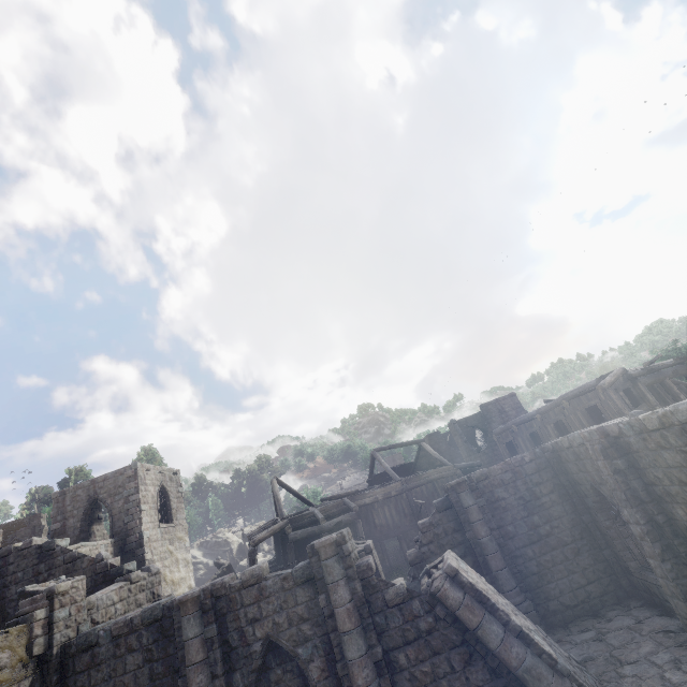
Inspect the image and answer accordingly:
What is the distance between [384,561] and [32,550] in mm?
20139

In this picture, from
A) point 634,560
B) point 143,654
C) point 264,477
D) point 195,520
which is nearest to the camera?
point 143,654

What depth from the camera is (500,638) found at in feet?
30.2

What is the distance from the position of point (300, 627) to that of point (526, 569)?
962cm

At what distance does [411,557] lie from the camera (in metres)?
14.8

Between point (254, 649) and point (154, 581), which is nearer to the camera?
point (254, 649)

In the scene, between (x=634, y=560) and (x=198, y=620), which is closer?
(x=198, y=620)

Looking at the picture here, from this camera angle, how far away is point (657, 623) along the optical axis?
36.6 feet

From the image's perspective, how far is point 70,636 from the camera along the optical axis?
1156cm

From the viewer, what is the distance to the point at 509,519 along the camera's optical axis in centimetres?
1489

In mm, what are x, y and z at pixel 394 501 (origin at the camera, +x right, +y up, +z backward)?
(3808, -11826, -25656)

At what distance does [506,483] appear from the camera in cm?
1542

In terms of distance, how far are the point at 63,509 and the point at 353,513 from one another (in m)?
19.8

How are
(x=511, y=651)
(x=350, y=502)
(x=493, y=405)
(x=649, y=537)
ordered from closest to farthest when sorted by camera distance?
(x=511, y=651)
(x=649, y=537)
(x=350, y=502)
(x=493, y=405)

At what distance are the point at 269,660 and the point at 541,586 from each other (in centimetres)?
1076

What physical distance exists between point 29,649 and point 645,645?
739 inches

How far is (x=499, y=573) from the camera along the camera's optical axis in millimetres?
13758

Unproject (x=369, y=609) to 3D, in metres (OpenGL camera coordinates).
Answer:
(0.79, -7.96, -10.30)

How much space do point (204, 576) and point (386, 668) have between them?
3726cm

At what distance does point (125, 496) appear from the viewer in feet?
77.1

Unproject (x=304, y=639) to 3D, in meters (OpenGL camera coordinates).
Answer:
(-1.17, -8.82, -10.25)

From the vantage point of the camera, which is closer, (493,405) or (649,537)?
(649,537)

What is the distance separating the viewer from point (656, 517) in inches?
391
